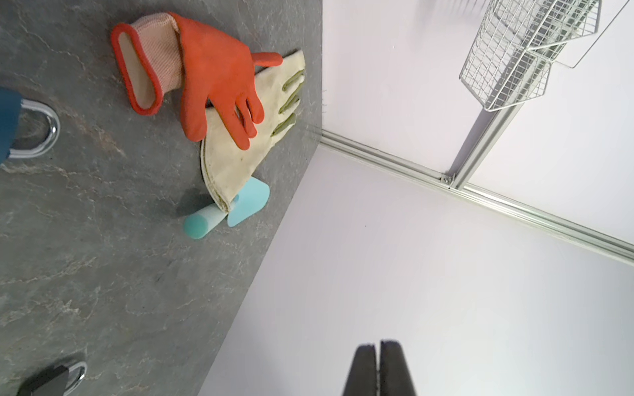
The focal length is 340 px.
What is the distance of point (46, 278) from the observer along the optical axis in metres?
0.270

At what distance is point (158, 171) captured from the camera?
1.098ft

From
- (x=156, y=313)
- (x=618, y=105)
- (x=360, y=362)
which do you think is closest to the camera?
(x=360, y=362)

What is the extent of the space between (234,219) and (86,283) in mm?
218

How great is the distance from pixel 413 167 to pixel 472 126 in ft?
0.741

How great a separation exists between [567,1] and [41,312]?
646 mm

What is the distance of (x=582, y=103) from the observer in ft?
1.733

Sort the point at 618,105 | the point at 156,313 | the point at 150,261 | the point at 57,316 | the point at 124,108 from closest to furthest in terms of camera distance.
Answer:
1. the point at 124,108
2. the point at 57,316
3. the point at 150,261
4. the point at 156,313
5. the point at 618,105

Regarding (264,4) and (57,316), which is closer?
(57,316)

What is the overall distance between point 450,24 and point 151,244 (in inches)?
21.16

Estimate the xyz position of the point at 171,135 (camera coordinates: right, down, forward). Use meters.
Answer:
(-0.129, -0.055, 0.332)

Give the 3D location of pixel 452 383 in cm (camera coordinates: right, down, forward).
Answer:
(29.5, 37.1, 71.3)

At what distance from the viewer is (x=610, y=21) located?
0.403 metres

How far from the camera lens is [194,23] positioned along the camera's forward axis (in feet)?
0.890

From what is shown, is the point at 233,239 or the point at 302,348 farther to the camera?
the point at 302,348

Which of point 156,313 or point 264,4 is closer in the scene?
point 264,4

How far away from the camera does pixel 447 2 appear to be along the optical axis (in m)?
0.512

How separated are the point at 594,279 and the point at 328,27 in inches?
34.84

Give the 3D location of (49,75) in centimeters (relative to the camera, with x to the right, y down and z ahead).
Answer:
(-15.0, -6.7, 21.6)

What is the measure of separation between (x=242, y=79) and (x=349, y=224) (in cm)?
55.7

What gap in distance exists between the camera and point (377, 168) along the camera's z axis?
928mm

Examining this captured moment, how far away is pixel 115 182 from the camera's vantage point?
0.960ft

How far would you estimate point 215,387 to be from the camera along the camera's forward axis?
708 mm
